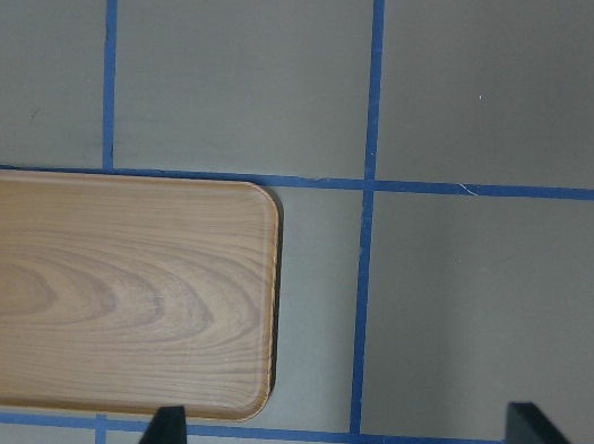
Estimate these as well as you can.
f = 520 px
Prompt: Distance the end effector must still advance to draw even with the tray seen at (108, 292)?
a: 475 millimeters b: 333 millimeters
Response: b: 333 millimeters

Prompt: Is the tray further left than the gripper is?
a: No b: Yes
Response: b: Yes

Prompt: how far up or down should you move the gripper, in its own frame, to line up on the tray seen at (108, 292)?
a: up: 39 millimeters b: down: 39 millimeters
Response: b: down: 39 millimeters

